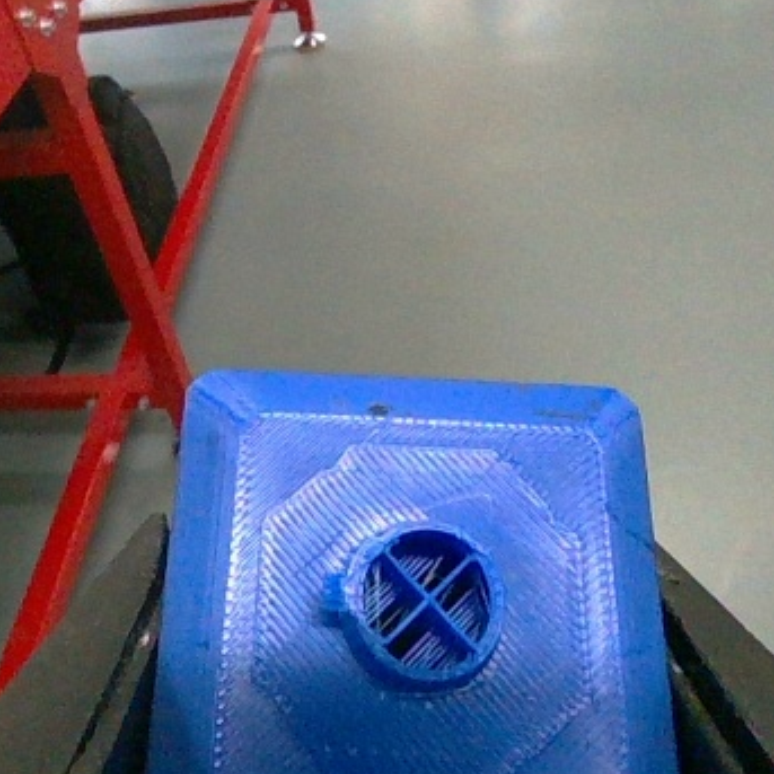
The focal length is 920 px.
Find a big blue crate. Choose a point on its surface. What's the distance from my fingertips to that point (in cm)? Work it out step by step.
Where the fingertips would meet: at (403, 526), depth ≈ 10.0 cm
Big blue crate: at (416, 630), depth ≈ 7.3 cm
Forward = object depth - fingertip depth = 7.3 - 10.0 = -2.7 cm
Right of the fingertips ≈ -0.1 cm
Down from the fingertips ≈ 0.2 cm
Straight-line distance = sqrt(forward^2 + right^2 + down^2) = sqrt((-2.7)^2 + (-0.1)^2 + 0.2^2) = 2.7 cm
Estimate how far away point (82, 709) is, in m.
0.07
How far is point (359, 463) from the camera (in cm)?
7.9
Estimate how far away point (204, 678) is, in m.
0.07
